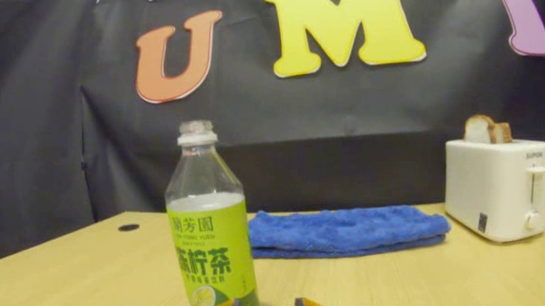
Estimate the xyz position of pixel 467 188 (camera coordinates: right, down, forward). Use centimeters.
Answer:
(33.1, 6.2, 40.9)

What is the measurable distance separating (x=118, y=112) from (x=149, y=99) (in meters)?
0.13

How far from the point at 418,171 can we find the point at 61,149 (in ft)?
3.40

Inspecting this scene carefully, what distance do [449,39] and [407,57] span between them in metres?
0.12

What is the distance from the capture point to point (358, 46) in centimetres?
59.7

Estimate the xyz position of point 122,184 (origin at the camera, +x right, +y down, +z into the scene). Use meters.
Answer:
(-0.486, 0.109, 0.841)

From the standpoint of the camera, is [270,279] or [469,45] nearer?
[270,279]

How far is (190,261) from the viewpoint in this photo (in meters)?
0.19

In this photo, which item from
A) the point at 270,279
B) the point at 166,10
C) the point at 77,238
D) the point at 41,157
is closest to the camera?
the point at 270,279

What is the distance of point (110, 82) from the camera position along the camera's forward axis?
838 millimetres

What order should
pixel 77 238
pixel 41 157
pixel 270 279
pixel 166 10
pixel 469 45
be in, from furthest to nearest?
pixel 166 10, pixel 41 157, pixel 77 238, pixel 469 45, pixel 270 279

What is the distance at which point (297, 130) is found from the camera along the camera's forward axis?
2.093 feet

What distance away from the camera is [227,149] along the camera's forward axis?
69.2cm

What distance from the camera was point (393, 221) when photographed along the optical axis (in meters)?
0.44

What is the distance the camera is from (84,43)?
88.1cm

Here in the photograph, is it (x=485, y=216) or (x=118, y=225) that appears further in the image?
(x=118, y=225)

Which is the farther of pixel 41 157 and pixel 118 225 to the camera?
pixel 41 157

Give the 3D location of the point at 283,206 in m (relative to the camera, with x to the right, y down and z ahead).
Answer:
(0.026, 0.142, 0.669)

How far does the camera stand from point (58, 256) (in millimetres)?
422

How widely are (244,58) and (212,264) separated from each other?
0.63 meters

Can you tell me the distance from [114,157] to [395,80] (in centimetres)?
84.5

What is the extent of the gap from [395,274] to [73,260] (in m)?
0.53

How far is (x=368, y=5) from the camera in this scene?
580 millimetres
